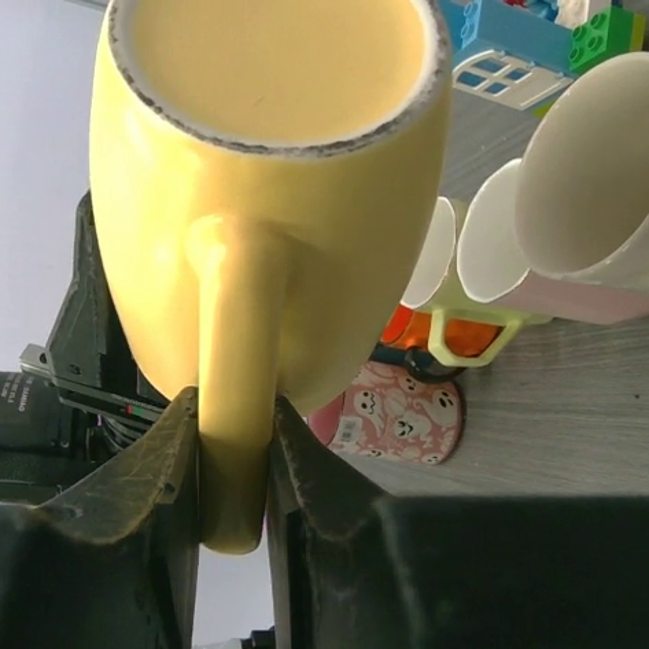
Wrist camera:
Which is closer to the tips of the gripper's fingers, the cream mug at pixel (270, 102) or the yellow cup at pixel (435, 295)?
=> The cream mug.
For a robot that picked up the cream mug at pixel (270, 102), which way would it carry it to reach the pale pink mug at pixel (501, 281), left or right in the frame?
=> Right.
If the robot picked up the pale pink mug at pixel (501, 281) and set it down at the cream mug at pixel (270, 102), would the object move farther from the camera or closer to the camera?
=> Closer.
